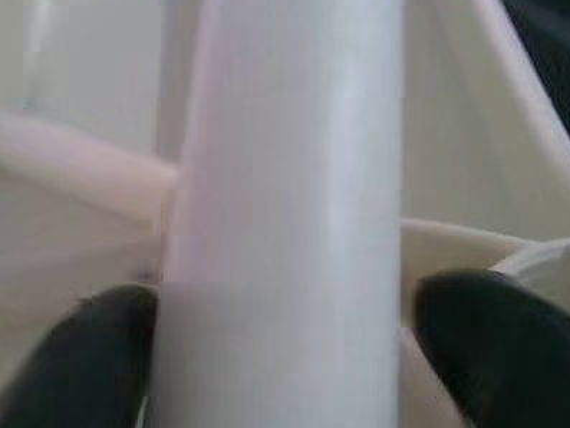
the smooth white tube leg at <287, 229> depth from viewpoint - 3 in
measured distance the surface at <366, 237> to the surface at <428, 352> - 1 in
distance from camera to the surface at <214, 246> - 3 in
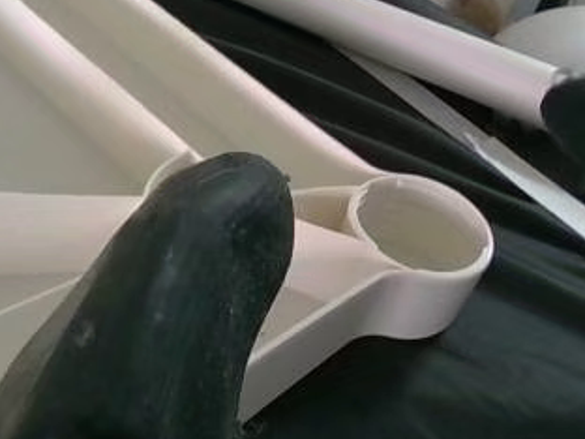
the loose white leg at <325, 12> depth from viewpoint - 15 in
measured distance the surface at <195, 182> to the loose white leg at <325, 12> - 13 in
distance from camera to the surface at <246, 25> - 16 in
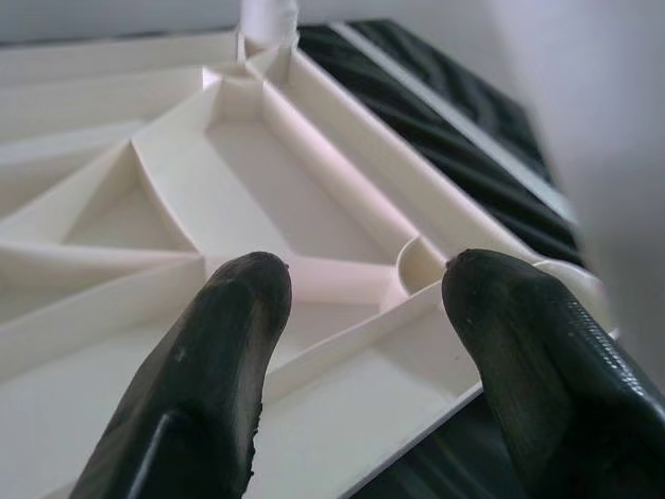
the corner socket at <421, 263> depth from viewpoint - 10 in
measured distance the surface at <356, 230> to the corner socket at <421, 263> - 2 in
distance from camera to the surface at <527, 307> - 3 in
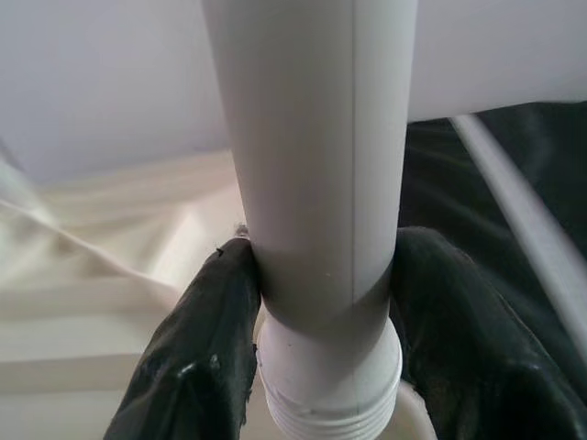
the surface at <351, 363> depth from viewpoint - 3 in
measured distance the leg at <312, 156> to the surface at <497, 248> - 10 in
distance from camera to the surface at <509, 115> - 18 in
